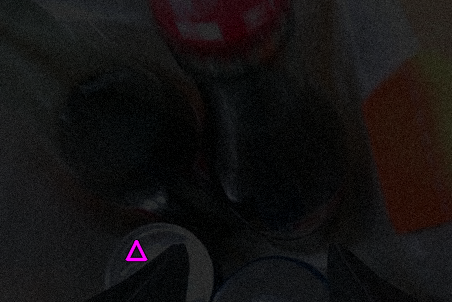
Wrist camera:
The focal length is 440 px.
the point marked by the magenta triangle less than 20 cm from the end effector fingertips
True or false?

True.

